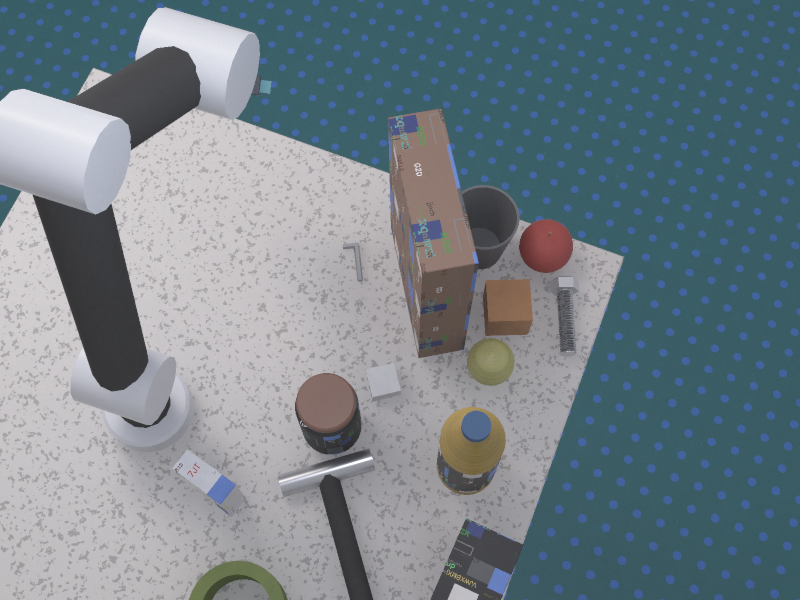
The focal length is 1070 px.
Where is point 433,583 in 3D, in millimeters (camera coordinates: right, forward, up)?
(38, 1211, -321)

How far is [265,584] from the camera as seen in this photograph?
1165 mm

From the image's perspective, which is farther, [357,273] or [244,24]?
[244,24]

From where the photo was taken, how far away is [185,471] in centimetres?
117.4

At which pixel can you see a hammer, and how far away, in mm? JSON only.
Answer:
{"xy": [337, 510], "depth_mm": 1215}

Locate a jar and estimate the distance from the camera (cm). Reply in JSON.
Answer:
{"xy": [328, 413], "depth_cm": 116.4}

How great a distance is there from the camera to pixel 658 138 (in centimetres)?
247.9

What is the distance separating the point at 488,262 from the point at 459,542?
1.163 feet

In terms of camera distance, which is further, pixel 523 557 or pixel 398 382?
pixel 523 557

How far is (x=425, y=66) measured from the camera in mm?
2550

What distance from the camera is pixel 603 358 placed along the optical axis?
2.29 meters

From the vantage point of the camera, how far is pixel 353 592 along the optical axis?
1.19m

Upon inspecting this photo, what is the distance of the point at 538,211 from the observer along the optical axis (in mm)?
2414

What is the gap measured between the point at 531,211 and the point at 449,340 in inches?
47.28

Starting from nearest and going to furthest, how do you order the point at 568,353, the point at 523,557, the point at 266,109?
1. the point at 568,353
2. the point at 523,557
3. the point at 266,109

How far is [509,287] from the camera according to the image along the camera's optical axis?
1.28m

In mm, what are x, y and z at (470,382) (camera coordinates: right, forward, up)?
(85, 1295, -100)

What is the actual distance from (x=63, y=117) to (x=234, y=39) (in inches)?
6.83

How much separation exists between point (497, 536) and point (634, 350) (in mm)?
1226
